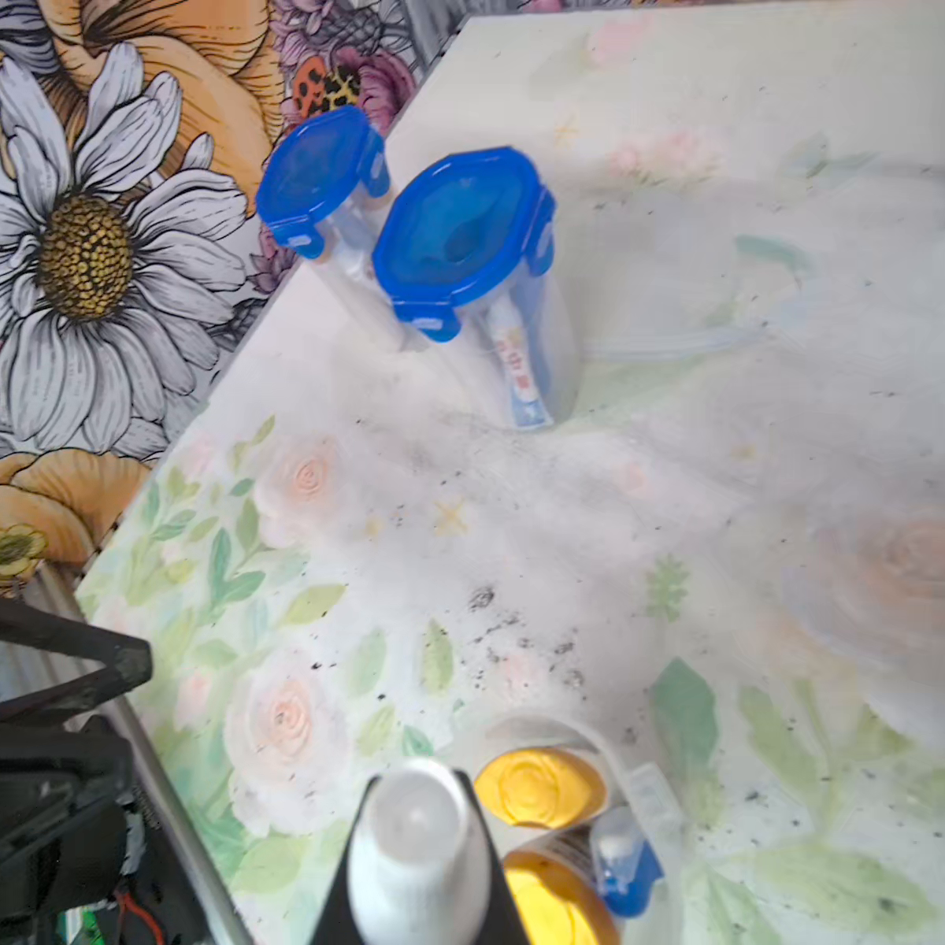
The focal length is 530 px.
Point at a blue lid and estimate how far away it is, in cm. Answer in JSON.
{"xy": [331, 155], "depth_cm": 31.4}
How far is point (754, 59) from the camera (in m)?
0.380
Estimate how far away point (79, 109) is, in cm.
44.4
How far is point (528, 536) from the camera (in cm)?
33.6
